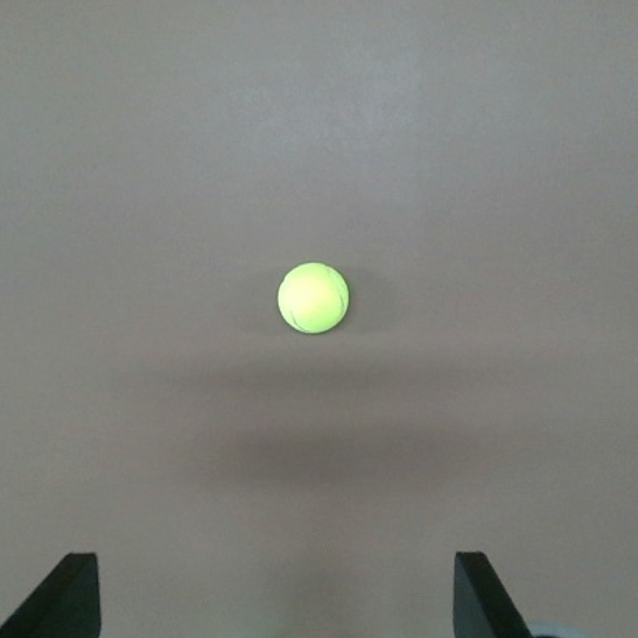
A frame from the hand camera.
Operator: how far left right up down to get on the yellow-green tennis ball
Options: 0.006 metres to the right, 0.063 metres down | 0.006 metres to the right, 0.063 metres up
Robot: 0.006 metres to the right, 0.063 metres up
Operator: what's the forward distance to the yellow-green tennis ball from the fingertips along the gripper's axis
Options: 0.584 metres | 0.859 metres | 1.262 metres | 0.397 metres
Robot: 0.397 metres
